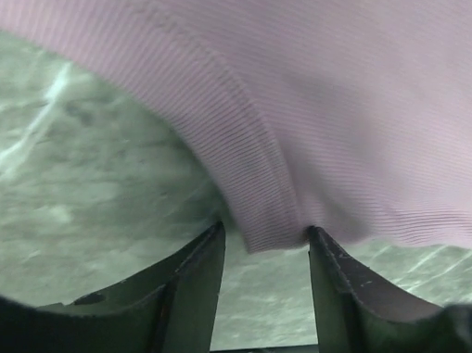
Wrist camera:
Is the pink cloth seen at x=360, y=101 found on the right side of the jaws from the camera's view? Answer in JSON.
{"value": true}
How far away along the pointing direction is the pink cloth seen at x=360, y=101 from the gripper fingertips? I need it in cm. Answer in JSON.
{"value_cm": 2.2}
